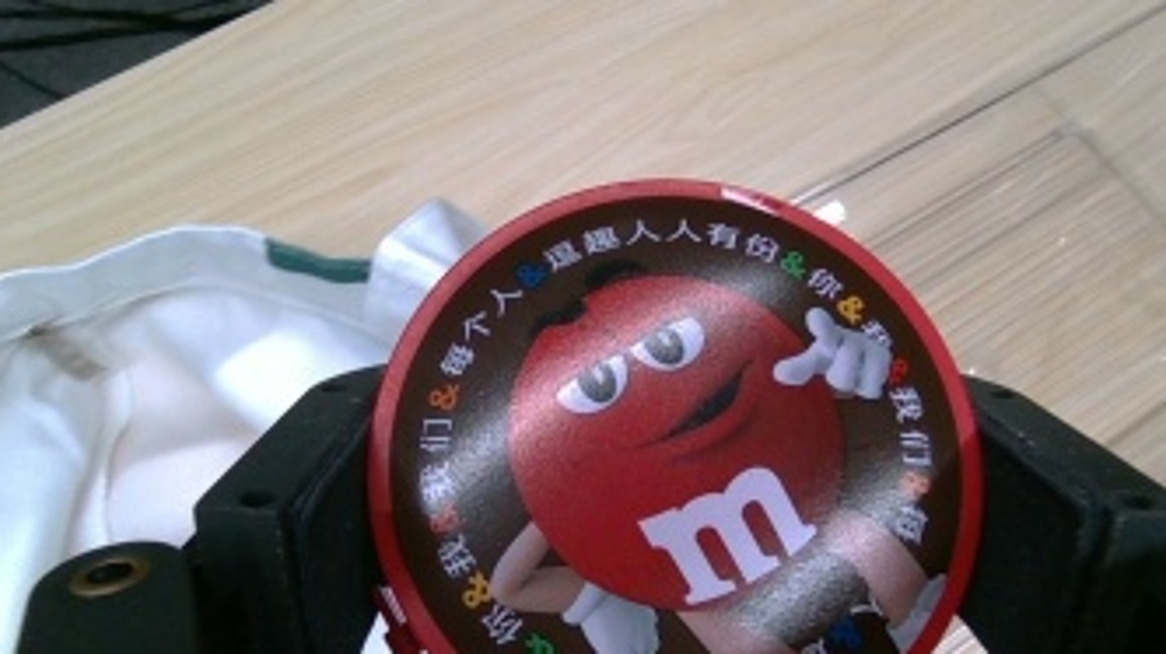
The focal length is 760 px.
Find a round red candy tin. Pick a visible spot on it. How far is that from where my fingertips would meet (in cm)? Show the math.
Where the fingertips would meet: at (677, 433), depth ~ 11.2 cm
Round red candy tin: at (674, 473), depth ~ 6.8 cm
Forward = object depth - fingertip depth = 6.8 - 11.2 = -4.4 cm
Right of the fingertips ~ -0.4 cm
Down from the fingertips ~ 0.3 cm
Distance = sqrt(forward**2 + right**2 + down**2) = sqrt((-4.4)**2 + (-0.4)**2 + 0.3**2) = 4.4 cm
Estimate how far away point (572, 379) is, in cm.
7.0
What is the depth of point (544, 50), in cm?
35.8
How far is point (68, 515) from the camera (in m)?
0.243
